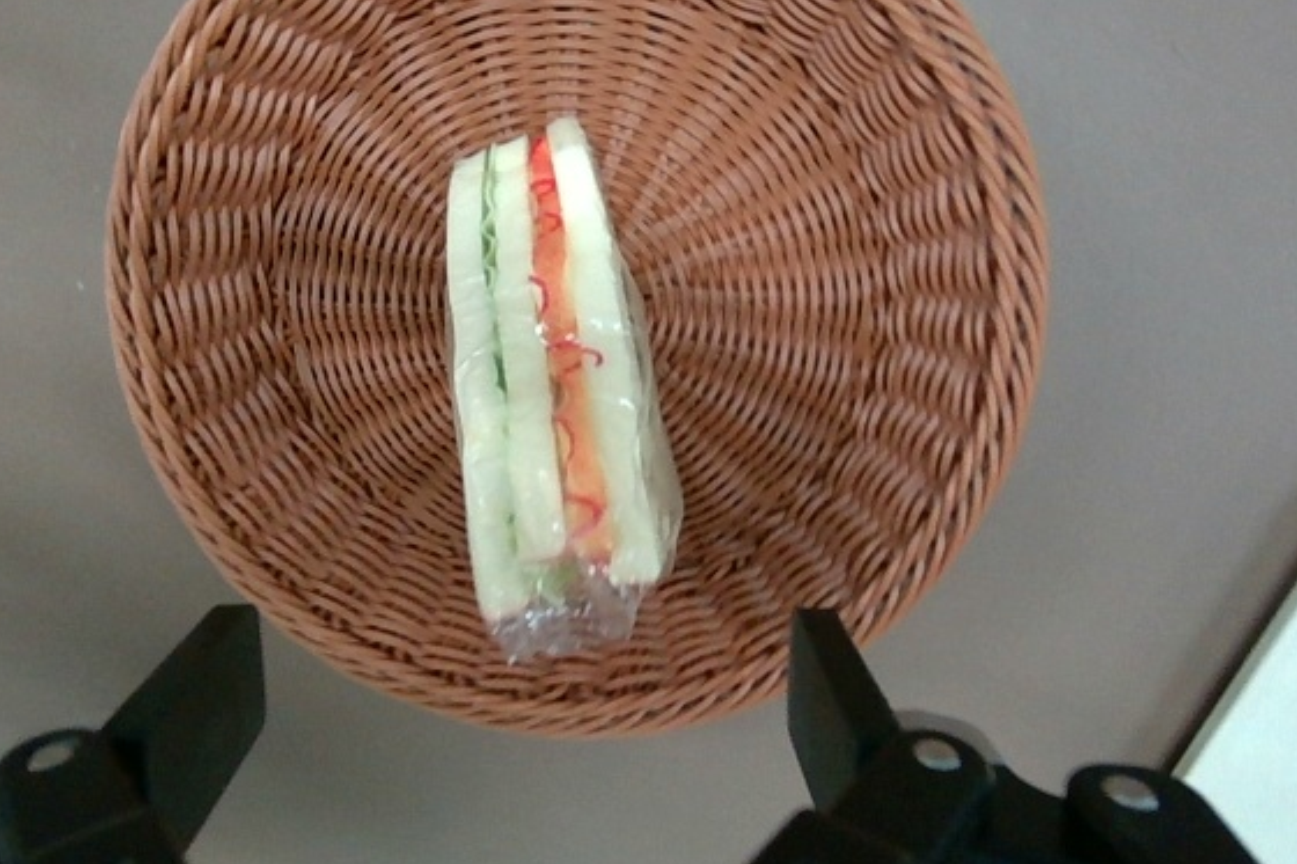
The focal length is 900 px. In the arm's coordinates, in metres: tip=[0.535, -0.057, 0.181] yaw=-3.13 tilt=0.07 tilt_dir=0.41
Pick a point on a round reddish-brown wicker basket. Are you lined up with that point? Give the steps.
Round reddish-brown wicker basket: at (848, 230)
Where the gripper would land: (565, 497)
Offset right in the image ≈ 0.088 m
Offset up in the image ≈ 0.057 m
Image right, in the arm's axes = (cos(yaw), sin(yaw)) = (cos(-3.13), sin(-3.13)) = (-1.000, -0.012)
Image up, in the arm's axes = (-sin(yaw), cos(yaw)) = (0.012, -1.000)
Move = offset right · image right + offset up · image up = 0.088 · (-1.000, -0.012) + 0.057 · (0.012, -1.000) = (-0.087, -0.058) m
Target = tip + move = (0.535, -0.057) + (-0.087, -0.058) = (0.448, -0.115) m
Length of the move = √((-0.087)² + (-0.058)²) = 0.105 m
Lined up (within 0.02 m)? 0.105 ≥ 0.02, so no
